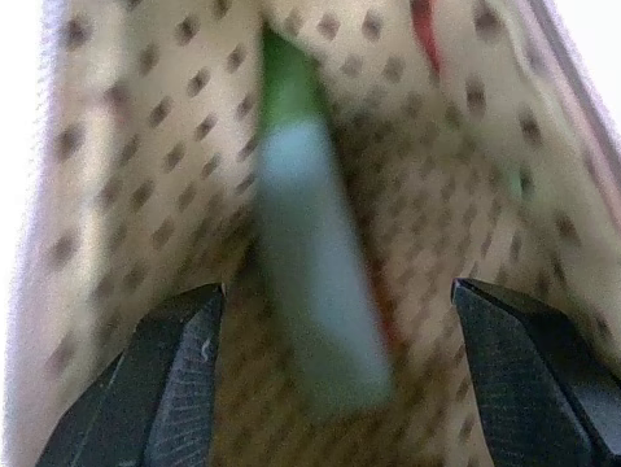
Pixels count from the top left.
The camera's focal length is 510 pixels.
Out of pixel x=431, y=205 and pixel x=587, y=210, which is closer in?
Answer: pixel x=587, y=210
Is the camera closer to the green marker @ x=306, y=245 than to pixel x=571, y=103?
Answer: no
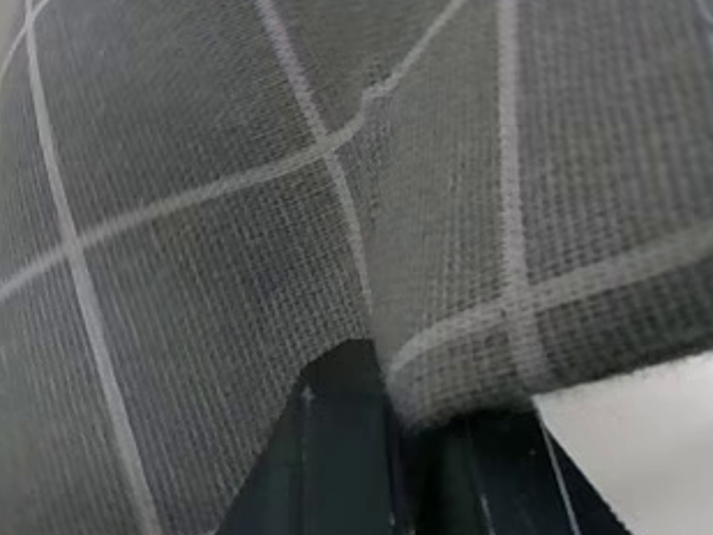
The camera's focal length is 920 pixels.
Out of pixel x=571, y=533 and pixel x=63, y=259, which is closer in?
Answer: pixel x=571, y=533
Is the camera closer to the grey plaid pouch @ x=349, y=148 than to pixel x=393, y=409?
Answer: no
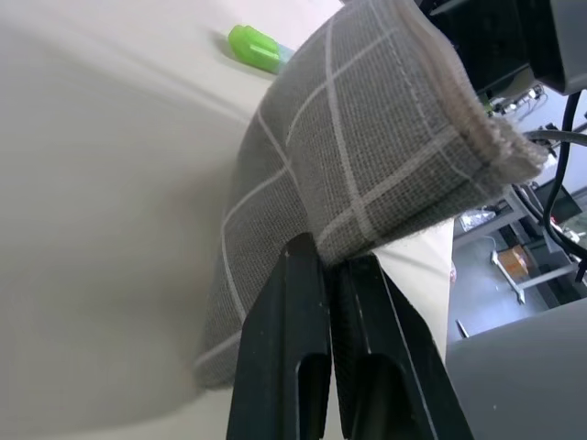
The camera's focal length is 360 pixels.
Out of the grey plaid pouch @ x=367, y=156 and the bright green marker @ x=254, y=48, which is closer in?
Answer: grey plaid pouch
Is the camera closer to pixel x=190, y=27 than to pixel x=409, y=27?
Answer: no
